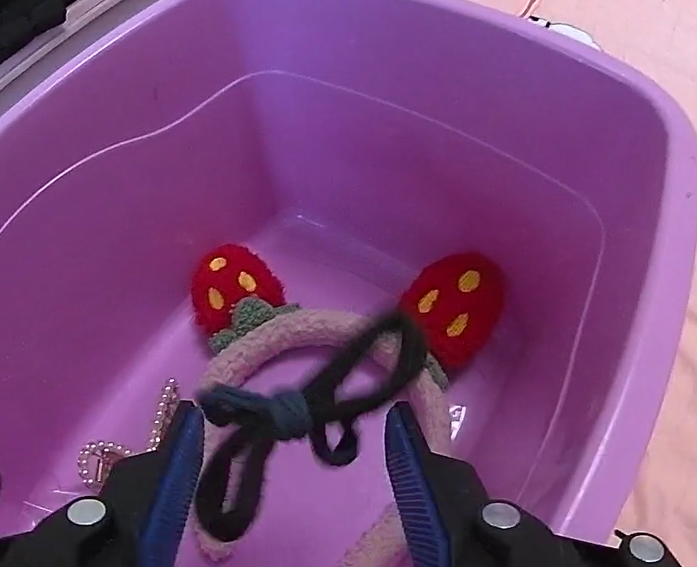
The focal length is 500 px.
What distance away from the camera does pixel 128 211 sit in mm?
254

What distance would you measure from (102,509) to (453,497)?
6.3cm

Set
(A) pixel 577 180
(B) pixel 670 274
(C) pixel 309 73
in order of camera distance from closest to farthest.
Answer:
(B) pixel 670 274 → (A) pixel 577 180 → (C) pixel 309 73

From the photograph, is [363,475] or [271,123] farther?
[271,123]

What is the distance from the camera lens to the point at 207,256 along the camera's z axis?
318 mm

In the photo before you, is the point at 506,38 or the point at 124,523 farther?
the point at 506,38

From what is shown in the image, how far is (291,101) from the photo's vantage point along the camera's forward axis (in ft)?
0.935

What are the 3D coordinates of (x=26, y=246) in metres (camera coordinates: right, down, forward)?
(-0.153, -0.019, 0.204)

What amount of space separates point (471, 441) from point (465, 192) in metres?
0.138

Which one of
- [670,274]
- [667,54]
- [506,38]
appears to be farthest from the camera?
[667,54]

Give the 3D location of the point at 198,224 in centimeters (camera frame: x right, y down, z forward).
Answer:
(-9.4, -3.7, 30.4)

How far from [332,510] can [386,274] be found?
0.514 feet

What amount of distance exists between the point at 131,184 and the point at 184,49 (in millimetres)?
78

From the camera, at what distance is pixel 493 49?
0.643ft

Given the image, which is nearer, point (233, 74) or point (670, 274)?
point (670, 274)

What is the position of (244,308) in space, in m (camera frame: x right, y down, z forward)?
(-0.059, 0.014, 0.282)

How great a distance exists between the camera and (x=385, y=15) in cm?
21.5

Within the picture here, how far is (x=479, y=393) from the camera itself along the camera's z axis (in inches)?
11.23

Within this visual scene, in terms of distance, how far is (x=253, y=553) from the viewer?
24.9cm

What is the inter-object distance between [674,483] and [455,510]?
267 millimetres

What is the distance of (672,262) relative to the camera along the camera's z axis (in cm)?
12.3

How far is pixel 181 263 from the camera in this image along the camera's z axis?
308 millimetres
